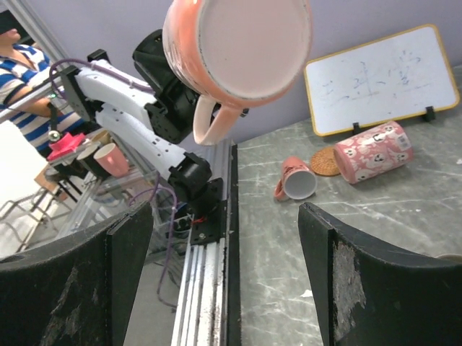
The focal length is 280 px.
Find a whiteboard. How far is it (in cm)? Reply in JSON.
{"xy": [369, 84], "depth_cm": 65.9}
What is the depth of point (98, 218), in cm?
94.6
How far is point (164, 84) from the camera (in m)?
0.377
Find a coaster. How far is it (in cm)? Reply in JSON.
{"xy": [323, 163], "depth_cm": 63.7}
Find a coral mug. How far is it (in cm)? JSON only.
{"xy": [297, 184], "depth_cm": 57.7}
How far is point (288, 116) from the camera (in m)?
0.842
